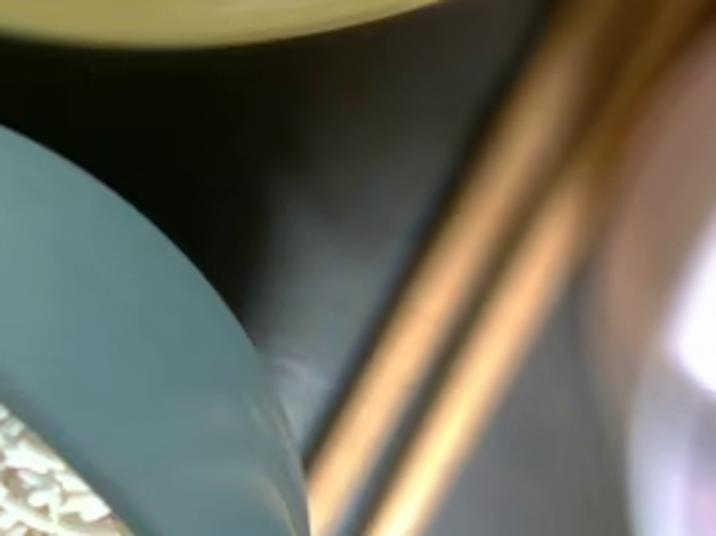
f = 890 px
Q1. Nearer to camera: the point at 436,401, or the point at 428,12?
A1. The point at 428,12

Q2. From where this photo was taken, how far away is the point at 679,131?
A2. 135 millimetres

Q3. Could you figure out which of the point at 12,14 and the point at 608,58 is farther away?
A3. The point at 608,58

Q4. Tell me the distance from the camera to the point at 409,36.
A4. 125 millimetres

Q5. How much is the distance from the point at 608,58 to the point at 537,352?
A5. 48 millimetres

